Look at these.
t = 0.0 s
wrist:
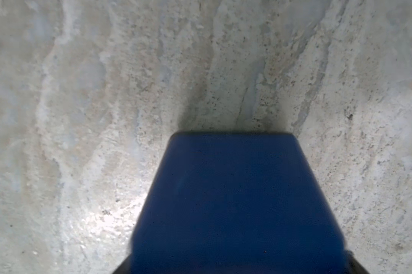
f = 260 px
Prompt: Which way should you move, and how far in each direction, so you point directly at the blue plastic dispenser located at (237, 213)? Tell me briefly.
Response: You'd go 0.1 cm to the right and 2.8 cm up.

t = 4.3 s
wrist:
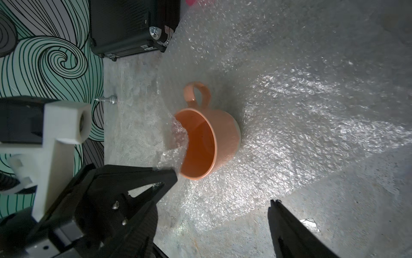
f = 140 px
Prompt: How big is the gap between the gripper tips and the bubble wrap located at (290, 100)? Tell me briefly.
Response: I estimate 18.4 cm.

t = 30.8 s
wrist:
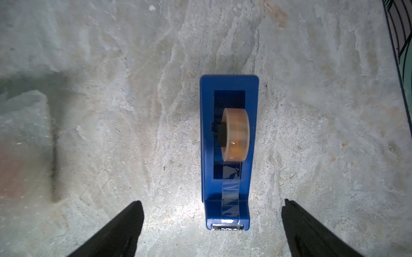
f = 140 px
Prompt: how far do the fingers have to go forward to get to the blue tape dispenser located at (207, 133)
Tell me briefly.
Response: 7.0 cm more.

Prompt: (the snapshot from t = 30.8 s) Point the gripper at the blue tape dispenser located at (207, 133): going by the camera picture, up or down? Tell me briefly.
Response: That's a move up.

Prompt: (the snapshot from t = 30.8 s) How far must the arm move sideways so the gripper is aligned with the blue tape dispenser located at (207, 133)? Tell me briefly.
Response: Probably 0.3 cm to the left.

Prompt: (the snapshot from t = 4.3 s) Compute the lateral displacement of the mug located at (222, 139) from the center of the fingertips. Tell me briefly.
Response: Something like 1.6 cm to the right.

